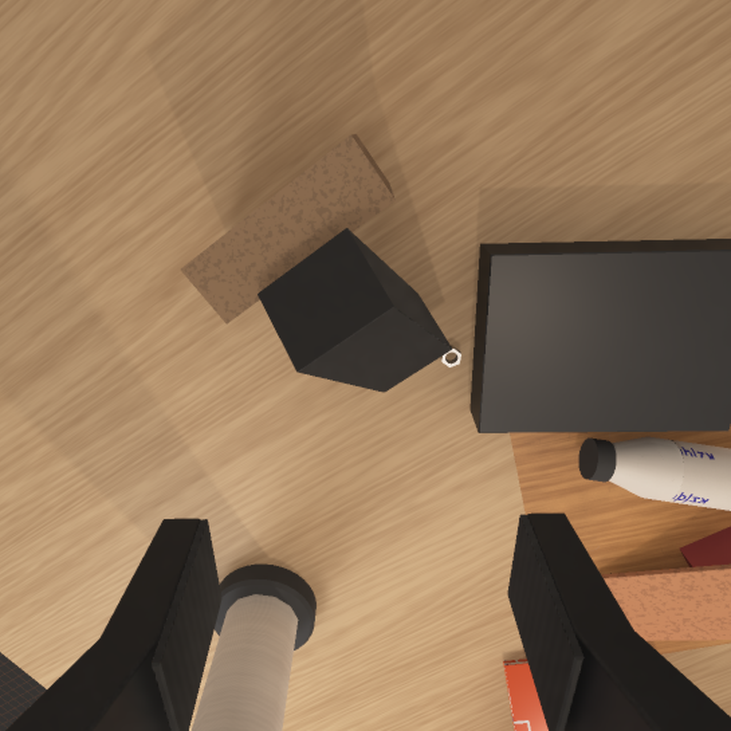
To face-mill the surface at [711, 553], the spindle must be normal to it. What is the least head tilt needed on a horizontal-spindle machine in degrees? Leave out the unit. 0
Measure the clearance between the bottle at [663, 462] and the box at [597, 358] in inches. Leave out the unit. 0.6
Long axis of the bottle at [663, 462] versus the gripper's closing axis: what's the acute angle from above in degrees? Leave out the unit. 10
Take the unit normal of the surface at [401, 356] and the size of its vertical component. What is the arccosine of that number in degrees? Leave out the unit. 54
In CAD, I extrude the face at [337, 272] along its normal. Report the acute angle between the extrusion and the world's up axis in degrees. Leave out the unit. 36
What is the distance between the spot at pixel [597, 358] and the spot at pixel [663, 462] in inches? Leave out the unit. 3.7
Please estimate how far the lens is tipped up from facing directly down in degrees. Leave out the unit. 23
